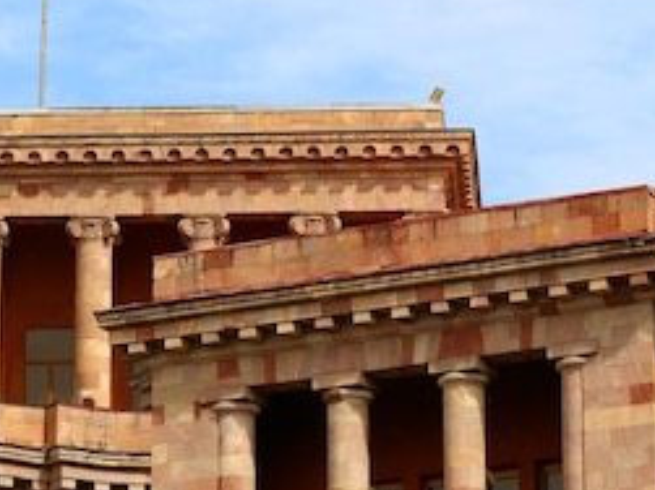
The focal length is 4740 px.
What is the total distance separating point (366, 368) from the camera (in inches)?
3072

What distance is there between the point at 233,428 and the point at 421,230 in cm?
455

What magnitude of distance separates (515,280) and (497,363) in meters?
1.81

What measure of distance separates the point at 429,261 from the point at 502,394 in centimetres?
253

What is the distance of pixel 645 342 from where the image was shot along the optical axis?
75384 mm

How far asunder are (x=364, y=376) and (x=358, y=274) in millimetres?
1685

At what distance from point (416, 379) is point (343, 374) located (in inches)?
54.8

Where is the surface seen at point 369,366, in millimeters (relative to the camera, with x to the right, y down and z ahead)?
(687, 1997, 78039)

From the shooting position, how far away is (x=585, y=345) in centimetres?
7597

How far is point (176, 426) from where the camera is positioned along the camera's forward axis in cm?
7981

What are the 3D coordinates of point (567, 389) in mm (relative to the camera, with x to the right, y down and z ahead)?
(3856, 2327, 76106)

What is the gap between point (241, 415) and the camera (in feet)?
260

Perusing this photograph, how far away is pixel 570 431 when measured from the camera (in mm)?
75865

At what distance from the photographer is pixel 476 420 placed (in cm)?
7689

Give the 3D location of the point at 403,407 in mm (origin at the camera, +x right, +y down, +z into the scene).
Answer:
(1271, 2738, 79601)

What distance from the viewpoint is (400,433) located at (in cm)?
7948

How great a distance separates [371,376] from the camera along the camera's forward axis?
78291 millimetres

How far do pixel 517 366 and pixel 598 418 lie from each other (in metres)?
2.63
